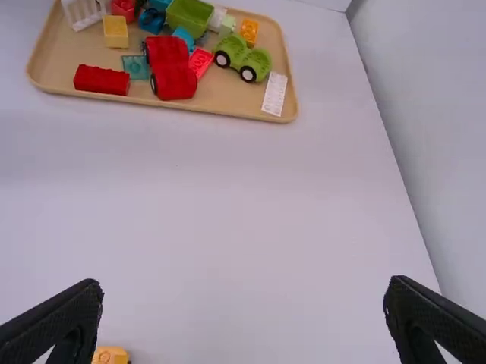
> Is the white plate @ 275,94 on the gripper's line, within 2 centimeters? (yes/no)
no
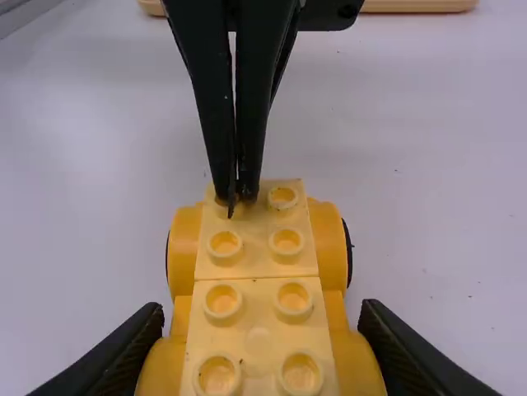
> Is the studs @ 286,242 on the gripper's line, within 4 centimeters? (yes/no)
yes
